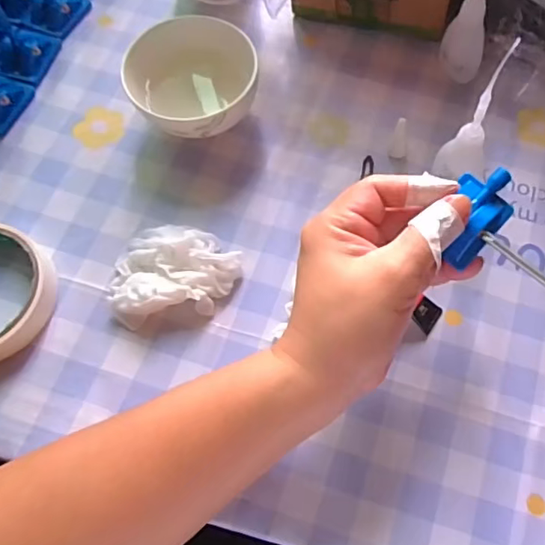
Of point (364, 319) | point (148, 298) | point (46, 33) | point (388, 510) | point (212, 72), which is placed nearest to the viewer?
point (364, 319)

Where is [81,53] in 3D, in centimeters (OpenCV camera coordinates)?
(-14.3, -17.1, 44.8)

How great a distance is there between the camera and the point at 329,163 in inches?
15.27

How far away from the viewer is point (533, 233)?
350mm

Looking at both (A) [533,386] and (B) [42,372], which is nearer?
(A) [533,386]

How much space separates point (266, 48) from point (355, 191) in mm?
218

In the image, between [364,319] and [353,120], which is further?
[353,120]

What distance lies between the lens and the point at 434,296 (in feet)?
1.116

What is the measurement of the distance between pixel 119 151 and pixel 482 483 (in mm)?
329

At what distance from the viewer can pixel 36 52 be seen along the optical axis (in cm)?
43.9

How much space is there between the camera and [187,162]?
0.399m

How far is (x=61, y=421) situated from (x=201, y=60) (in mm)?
253

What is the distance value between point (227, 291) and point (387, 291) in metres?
0.138

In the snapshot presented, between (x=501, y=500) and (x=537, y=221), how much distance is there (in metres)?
0.187

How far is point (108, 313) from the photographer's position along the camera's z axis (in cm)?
35.9

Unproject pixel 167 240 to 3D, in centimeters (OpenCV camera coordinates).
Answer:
(-6.3, -2.1, 35.9)

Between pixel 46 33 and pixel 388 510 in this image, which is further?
pixel 46 33

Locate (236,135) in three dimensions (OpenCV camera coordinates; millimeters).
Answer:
(-22, -101, 402)

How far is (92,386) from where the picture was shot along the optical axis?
34.7 centimetres

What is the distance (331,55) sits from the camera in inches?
16.70

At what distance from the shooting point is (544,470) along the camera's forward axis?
29.4 cm

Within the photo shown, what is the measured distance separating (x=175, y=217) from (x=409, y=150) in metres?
0.174

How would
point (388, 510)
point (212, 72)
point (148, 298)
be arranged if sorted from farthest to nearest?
point (212, 72) > point (148, 298) > point (388, 510)
